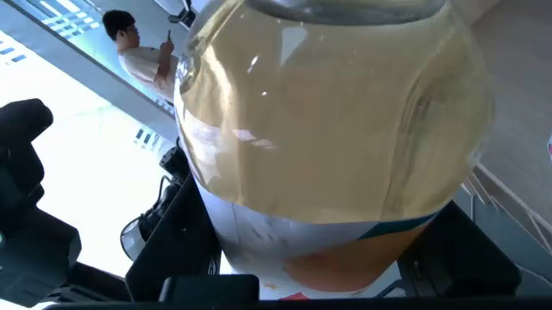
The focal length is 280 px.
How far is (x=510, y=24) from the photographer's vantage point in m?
0.628

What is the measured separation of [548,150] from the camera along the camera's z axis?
1.425 ft

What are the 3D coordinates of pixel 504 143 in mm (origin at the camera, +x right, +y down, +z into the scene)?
(404, -18, 488)

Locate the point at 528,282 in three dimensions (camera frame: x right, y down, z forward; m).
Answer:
(0.811, 0.416, 0.890)

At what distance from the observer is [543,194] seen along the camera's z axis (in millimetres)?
407

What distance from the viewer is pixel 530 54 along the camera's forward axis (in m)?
0.552

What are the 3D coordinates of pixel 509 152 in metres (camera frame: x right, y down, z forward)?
(0.400, -0.001, 0.474)

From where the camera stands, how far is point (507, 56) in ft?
1.919

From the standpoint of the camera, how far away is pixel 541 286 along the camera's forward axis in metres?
0.861

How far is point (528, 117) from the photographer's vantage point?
0.484 m

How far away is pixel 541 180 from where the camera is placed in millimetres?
419

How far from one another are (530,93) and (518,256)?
732 mm

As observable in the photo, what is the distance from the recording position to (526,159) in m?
0.449
